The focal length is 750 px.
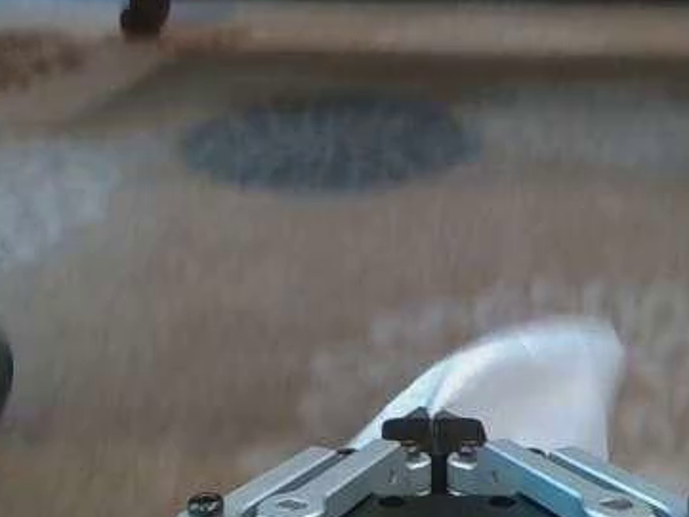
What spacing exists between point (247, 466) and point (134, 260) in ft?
0.953

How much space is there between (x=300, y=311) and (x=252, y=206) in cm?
20.8

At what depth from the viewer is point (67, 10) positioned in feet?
6.044

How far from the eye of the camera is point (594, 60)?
1.271 m

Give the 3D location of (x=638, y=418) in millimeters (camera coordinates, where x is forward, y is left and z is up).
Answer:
(441, -178, -97)

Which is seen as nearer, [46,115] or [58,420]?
[58,420]

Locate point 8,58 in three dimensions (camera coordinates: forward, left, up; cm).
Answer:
(139.1, 60.9, 36.5)

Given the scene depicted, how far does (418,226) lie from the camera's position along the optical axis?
0.698m

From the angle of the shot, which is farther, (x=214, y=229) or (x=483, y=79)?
(x=483, y=79)

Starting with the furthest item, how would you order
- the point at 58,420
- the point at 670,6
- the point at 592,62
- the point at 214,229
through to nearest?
1. the point at 670,6
2. the point at 592,62
3. the point at 214,229
4. the point at 58,420

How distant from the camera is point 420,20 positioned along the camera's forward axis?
5.400 feet

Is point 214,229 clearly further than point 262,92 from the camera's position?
No

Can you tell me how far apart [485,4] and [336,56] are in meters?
0.652

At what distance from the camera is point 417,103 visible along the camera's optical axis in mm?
1065

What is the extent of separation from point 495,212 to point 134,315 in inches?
13.70

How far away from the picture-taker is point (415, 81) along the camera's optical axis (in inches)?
46.37

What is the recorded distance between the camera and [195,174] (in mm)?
836

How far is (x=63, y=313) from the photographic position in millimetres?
582

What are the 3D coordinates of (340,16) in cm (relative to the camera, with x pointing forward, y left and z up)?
(171.0, 0.8, 55.4)

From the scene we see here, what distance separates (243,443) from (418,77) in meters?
0.880

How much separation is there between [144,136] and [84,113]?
0.519ft

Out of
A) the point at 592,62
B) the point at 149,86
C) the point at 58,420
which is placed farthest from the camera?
the point at 592,62

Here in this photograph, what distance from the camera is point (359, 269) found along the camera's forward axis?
62.4 centimetres
